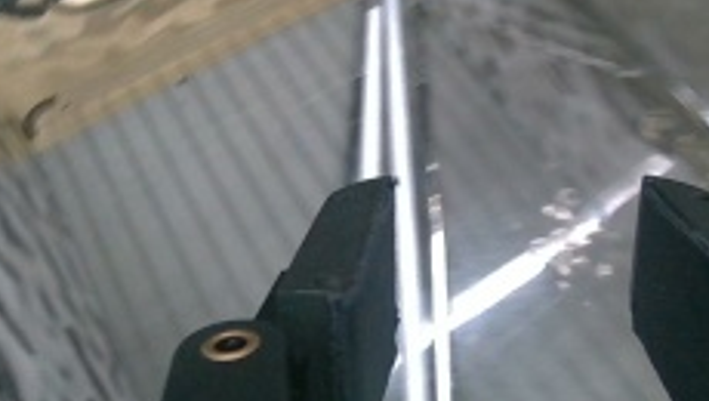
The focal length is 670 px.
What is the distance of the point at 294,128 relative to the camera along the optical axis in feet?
0.80

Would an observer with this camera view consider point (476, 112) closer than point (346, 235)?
No

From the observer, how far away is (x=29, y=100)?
25.9 cm

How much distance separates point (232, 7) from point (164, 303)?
118 millimetres

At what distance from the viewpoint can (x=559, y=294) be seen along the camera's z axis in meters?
0.20

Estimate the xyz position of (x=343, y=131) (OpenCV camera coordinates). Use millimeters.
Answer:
(-3, -25, 241)

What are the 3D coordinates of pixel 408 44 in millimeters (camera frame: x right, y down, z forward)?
(21, -60, 255)

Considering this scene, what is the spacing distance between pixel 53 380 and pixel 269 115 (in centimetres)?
11.9

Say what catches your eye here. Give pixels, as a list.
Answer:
- chopsticks (408, 282)

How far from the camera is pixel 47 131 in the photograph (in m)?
0.26

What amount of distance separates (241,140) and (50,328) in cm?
9.3

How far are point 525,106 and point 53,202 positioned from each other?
0.16m

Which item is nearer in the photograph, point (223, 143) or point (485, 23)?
point (485, 23)

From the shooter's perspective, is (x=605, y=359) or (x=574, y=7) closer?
(x=574, y=7)

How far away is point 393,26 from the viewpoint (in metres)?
0.26

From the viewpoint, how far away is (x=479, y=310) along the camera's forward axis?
20.3 centimetres

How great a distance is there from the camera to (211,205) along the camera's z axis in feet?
0.77

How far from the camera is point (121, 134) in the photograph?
25.3cm
